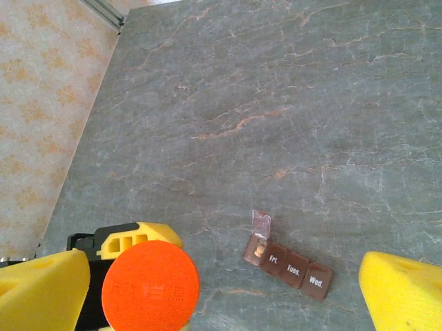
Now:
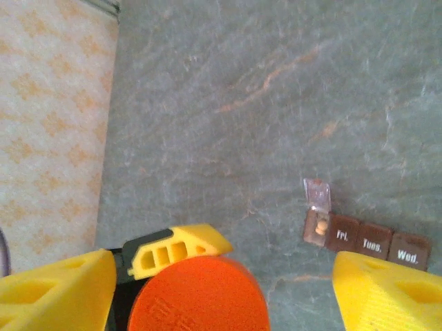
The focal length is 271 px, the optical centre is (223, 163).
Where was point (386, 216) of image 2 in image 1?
[308, 249]
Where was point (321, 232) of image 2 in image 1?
[258, 255]
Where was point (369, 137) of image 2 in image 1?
[307, 187]
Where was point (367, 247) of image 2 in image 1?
[290, 270]
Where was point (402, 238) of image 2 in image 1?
[315, 268]
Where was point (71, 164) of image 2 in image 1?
[39, 153]
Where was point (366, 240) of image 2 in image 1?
[290, 265]
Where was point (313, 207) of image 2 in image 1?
[255, 234]
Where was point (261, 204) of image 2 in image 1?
[215, 224]
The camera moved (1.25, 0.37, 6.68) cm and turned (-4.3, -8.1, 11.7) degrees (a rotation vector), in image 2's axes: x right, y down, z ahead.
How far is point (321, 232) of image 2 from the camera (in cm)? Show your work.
Match in image 1: (258, 255)
Lens distortion: small
Corrected for the turn = (258, 255) rotated by (4.3, 8.1, -11.7) degrees = (313, 223)
Parallax in y = 223 - 232 = -9 px, too small to triangulate
Estimated depth: about 29.4 cm
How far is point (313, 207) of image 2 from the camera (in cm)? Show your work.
Match in image 1: (255, 234)
Lens distortion: small
Corrected for the turn = (255, 234) rotated by (4.3, 8.1, -11.7) degrees = (306, 203)
Parallax in x = 306 - 313 = -7 px, too small to triangulate
Estimated depth: about 29.9 cm
